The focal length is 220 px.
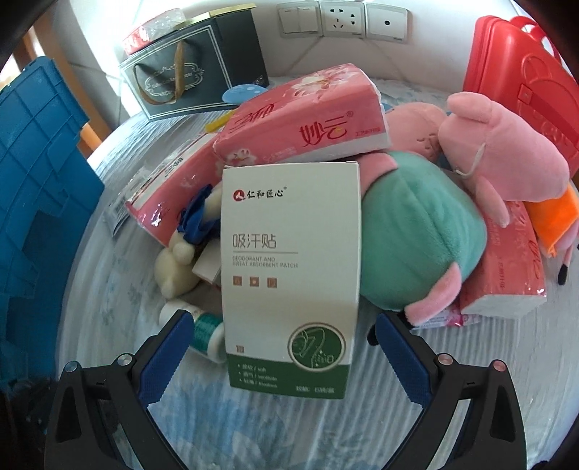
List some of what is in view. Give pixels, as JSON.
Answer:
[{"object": "red case", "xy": [524, 84]}]

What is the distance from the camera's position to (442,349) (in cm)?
13.3

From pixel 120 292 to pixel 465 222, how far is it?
12.68 inches

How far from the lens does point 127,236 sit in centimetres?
23.6

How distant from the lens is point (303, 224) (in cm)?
10.9

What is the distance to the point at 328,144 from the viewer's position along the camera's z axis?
12.6 cm

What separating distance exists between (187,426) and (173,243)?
163mm

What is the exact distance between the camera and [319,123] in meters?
0.12

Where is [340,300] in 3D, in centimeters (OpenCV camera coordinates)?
(2.7, 2.7, 10.7)

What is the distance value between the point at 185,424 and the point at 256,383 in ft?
0.33

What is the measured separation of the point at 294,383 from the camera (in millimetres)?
112

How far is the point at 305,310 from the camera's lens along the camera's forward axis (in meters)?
0.11

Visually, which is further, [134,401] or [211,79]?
[211,79]

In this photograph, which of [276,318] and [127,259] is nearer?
[276,318]

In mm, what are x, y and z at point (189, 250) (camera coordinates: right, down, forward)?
(-73, 2, 158)

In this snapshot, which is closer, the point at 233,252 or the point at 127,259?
the point at 233,252

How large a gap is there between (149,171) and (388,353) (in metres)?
0.35

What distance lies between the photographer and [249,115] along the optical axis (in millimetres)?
142
